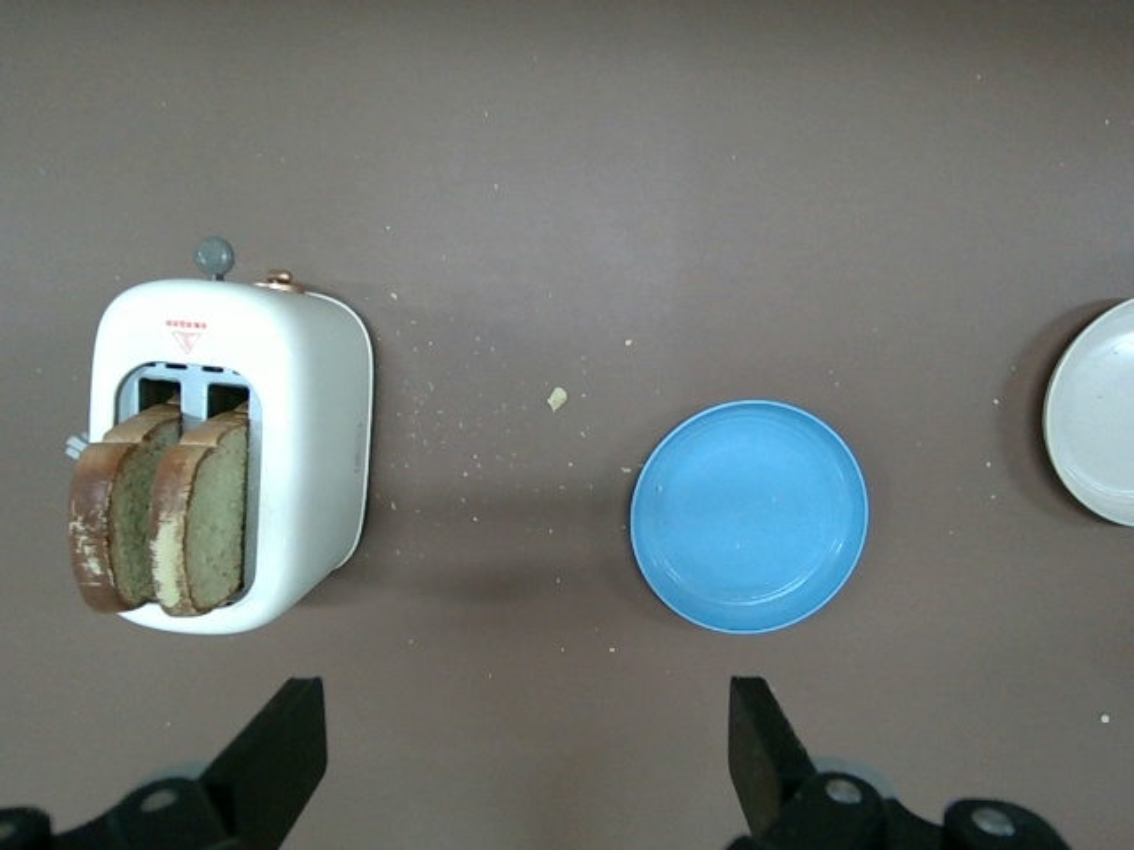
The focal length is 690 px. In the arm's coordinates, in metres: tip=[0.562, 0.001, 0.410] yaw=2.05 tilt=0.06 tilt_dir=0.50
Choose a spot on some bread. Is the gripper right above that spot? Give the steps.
Bread: at (112, 482)
Where the gripper would land: (560, 434)
Gap right in the image ≈ -0.228 m
Gap up in the image ≈ 0.012 m (measured parallel to the ground, though from here the point appears below the landing spot)
Image right, in the arm's axes = (cos(yaw), sin(yaw)) = (cos(2.05), sin(2.05)) = (-0.461, 0.887)
Image up, in the arm's axes = (-sin(yaw), cos(yaw)) = (-0.887, -0.461)
Move = gap right × image right + gap up × image up = -0.228 × (-0.461, 0.887) + 0.012 × (-0.887, -0.461) = (0.094, -0.208) m
Goal = tip + move = (0.562, 0.001) + (0.094, -0.208) = (0.656, -0.207) m
Distance to move = √(0.094² + (-0.208)²) = 0.228 m
Lined up (within 0.02 m)? 0.228 ≥ 0.02, so no
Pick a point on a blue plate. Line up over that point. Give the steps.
Blue plate: at (750, 512)
Where the gripper would land: (560, 434)
Gap right in the image ≈ 0.160 m
Gap up in the image ≈ -0.070 m
Image right, in the arm's axes = (cos(yaw), sin(yaw)) = (cos(2.05), sin(2.05)) = (-0.461, 0.887)
Image up, in the arm's axes = (-sin(yaw), cos(yaw)) = (-0.887, -0.461)
Move = gap right × image right + gap up × image up = 0.160 × (-0.461, 0.887) + (-0.070) × (-0.887, -0.461) = (-0.012, 0.174) m
Goal = tip + move = (0.562, 0.001) + (-0.012, 0.174) = (0.550, 0.175) m
Distance to move = √((-0.012)² + 0.174²) = 0.174 m
Lined up already (within 0.02 m)? 0.174 ≥ 0.02, so no
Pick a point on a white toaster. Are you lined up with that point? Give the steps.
White toaster: at (277, 346)
Where the gripper would land: (560, 434)
Gap right in the image ≈ -0.164 m
Gap up in the image ≈ 0.079 m
Image right, in the arm's axes = (cos(yaw), sin(yaw)) = (cos(2.05), sin(2.05)) = (-0.461, 0.887)
Image up, in the arm's axes = (-sin(yaw), cos(yaw)) = (-0.887, -0.461)
Move = gap right × image right + gap up × image up = -0.164 × (-0.461, 0.887) + 0.079 × (-0.887, -0.461) = (0.006, -0.182) m
Goal = tip + move = (0.562, 0.001) + (0.006, -0.182) = (0.568, -0.181) m
Distance to move = √(0.006² + (-0.182)²) = 0.182 m
Lined up (within 0.02 m)? 0.182 ≥ 0.02, so no
